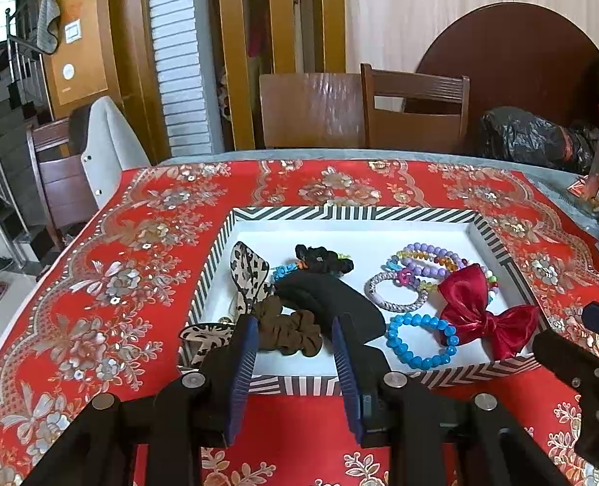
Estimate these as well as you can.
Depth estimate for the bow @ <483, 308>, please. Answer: 24.7 centimeters
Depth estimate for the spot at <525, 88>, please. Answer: 85.7 centimeters
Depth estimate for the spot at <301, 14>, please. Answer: 90.9 centimeters
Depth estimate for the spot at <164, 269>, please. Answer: 34.6 centimeters
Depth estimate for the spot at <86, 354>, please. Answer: 24.2 centimeters
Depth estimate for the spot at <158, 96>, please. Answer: 98.9 centimeters
